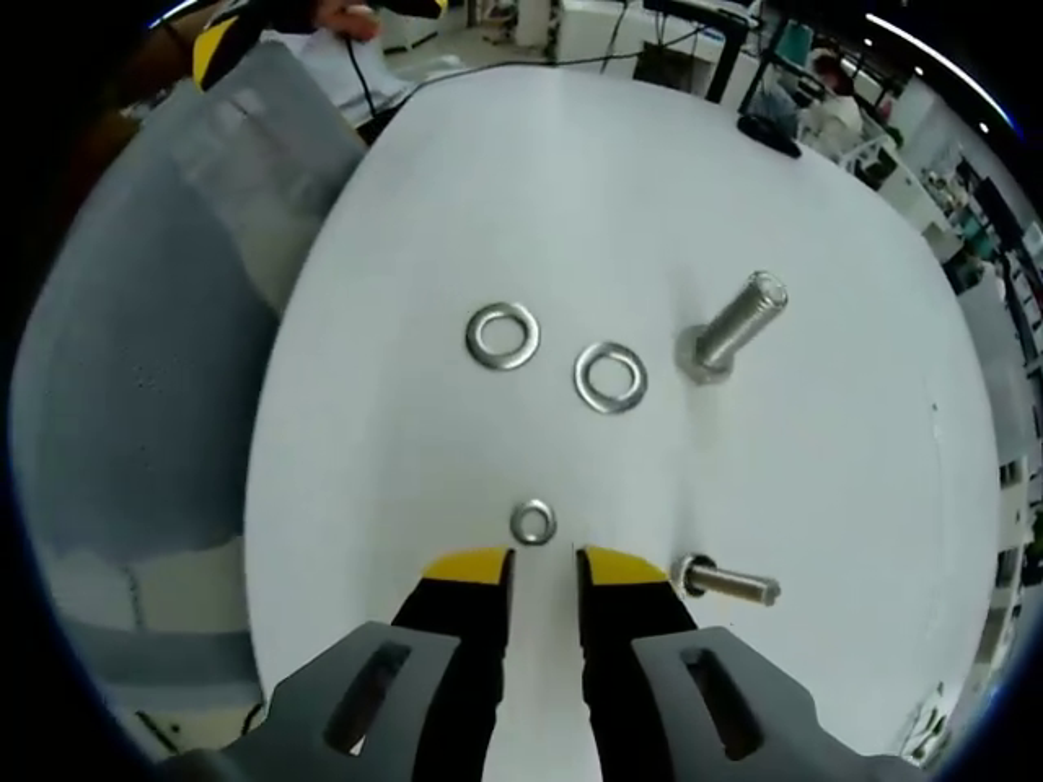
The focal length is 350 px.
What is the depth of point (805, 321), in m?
0.186
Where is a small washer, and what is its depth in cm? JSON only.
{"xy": [535, 522], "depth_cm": 13.8}
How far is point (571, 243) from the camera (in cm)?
18.9
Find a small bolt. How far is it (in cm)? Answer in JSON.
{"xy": [727, 584], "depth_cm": 9.4}
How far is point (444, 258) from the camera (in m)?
0.181
